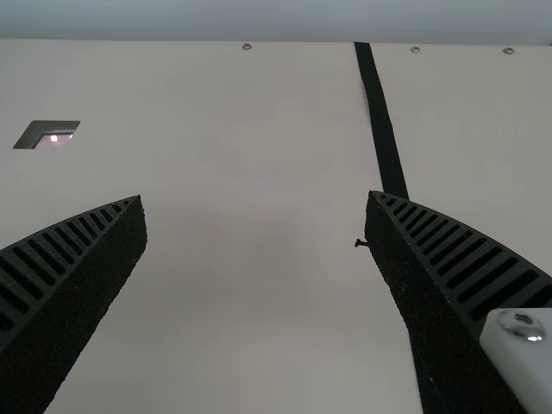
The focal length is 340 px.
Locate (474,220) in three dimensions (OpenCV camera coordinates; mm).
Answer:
(190, 13, 323)

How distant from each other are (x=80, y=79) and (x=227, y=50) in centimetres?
21.3

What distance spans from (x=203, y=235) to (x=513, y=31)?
58.6 cm

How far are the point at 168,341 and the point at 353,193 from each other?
0.215 meters

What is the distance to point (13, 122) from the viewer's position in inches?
16.38

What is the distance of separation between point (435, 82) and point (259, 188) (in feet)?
0.985

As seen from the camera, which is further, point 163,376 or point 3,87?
point 3,87

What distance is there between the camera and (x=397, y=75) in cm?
46.8

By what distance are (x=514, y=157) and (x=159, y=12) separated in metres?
0.543

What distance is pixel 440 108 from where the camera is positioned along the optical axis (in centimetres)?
42.5

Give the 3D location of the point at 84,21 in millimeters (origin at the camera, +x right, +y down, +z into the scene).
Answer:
(-315, -303, 548)

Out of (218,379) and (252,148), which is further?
(252,148)

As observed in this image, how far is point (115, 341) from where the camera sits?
0.844 ft

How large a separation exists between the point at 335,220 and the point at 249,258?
0.295 ft

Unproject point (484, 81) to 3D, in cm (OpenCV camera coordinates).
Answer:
(28.5, -17.1, 46.0)

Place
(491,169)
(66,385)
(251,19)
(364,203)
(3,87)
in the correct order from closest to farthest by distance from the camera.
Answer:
(66,385) → (364,203) → (491,169) → (3,87) → (251,19)

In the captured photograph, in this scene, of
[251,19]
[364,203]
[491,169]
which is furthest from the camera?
[251,19]

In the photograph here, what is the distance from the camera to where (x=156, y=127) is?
408mm

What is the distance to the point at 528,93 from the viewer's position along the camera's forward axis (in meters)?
0.444

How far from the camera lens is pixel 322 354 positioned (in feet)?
0.824

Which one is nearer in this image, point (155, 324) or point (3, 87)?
point (155, 324)

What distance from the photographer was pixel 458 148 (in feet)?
1.250

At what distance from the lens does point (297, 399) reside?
0.233 metres
